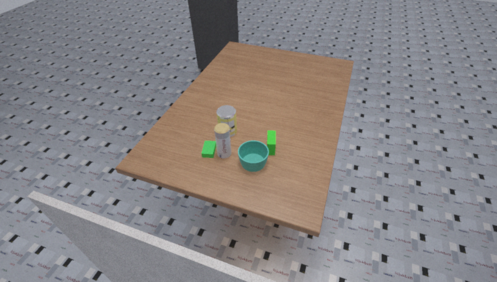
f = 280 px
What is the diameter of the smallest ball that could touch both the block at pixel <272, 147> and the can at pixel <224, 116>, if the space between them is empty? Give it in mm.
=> 129
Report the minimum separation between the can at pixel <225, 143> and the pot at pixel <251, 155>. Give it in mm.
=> 35
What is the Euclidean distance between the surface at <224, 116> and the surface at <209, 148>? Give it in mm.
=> 132
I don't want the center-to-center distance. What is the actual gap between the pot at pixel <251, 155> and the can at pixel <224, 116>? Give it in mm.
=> 101
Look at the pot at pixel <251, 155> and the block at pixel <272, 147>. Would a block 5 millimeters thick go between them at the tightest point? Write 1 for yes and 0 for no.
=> 1
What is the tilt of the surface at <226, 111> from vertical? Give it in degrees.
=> 90
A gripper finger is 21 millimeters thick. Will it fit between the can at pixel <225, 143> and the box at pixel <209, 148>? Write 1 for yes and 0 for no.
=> 0
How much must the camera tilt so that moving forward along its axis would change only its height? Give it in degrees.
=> 45
